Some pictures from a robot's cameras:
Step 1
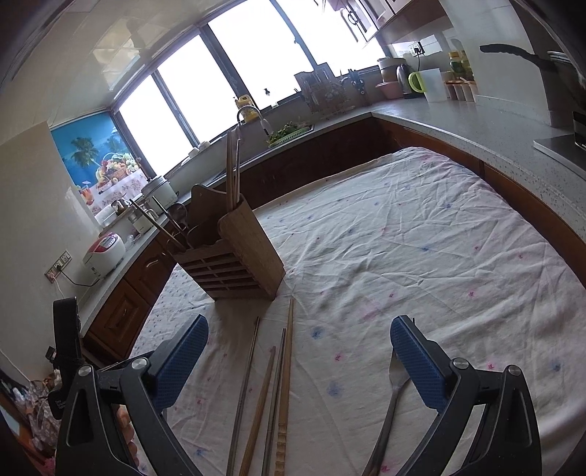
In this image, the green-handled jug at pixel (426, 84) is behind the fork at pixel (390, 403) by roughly 50.9 cm.
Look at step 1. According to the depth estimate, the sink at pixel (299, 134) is 124.6 cm from the camera.
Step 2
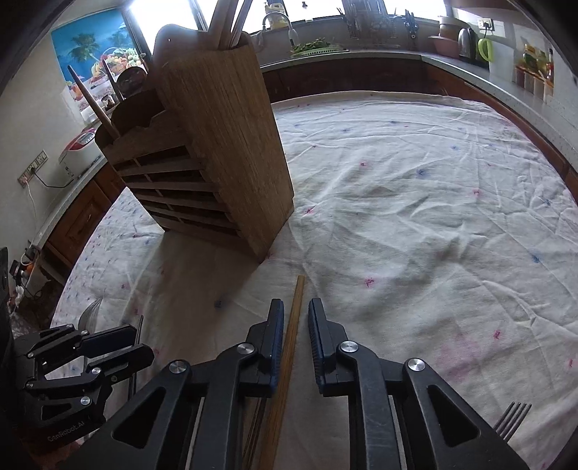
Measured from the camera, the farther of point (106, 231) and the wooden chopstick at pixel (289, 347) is point (106, 231).
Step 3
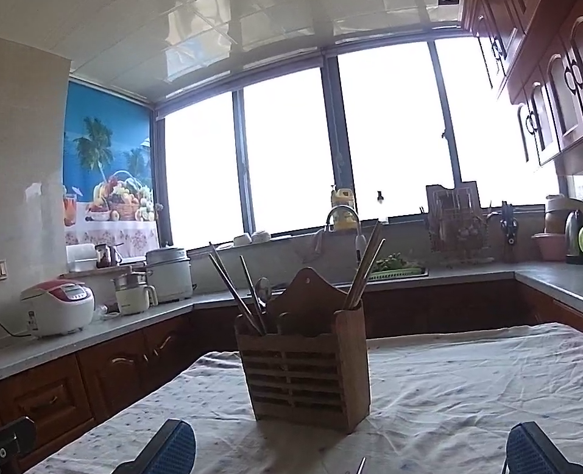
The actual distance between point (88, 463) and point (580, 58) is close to 154.1 cm.
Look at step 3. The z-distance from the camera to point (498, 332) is 61.4 cm.
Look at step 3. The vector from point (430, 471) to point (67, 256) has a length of 192.9 cm.
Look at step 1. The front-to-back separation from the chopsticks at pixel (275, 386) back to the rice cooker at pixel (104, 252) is 74.8 cm.
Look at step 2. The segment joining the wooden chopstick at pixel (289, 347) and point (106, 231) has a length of 35.2 cm.
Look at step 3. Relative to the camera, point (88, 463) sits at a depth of 34.7 cm.
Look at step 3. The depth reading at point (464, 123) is 199.5 cm.
